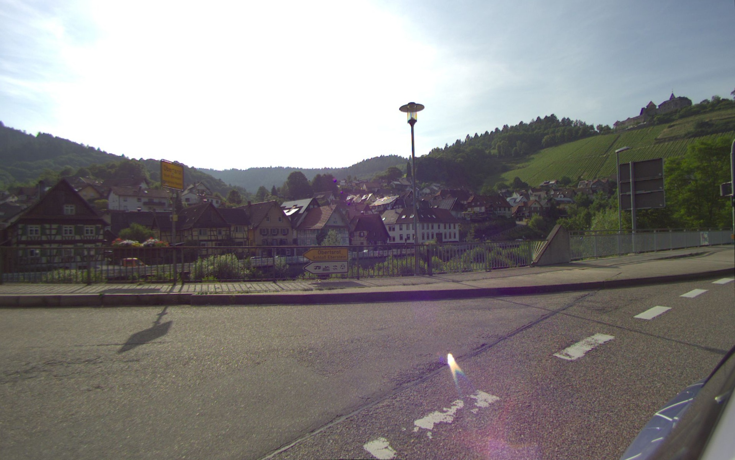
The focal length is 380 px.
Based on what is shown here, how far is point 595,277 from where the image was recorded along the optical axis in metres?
9.81

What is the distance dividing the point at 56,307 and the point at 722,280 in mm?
15863

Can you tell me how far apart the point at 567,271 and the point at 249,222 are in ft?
217

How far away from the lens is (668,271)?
10726 millimetres

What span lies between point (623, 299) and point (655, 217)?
31604mm

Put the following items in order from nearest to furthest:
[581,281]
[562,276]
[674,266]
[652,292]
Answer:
[652,292] → [581,281] → [562,276] → [674,266]

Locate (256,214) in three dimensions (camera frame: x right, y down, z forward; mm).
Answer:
(-21840, -2297, 78209)

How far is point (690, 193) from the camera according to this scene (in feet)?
119

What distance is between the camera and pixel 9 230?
52.6 meters

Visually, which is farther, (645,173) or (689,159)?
(689,159)

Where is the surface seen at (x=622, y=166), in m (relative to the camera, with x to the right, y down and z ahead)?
(12.57, -2.74, 18.40)

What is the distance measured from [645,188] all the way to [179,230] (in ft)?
221

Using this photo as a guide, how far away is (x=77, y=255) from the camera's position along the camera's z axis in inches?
369

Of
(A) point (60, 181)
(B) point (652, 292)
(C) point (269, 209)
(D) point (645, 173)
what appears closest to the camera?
(B) point (652, 292)

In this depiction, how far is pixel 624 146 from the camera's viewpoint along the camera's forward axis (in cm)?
1818

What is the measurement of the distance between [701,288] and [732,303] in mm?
1946

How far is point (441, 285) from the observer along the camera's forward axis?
892 cm

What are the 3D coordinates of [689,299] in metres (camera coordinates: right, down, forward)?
(6.64, 1.43, 7.72)

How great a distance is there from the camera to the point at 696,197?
36152 millimetres

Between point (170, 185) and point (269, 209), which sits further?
point (269, 209)

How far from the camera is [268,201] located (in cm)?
7812

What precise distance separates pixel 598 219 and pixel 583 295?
36331mm
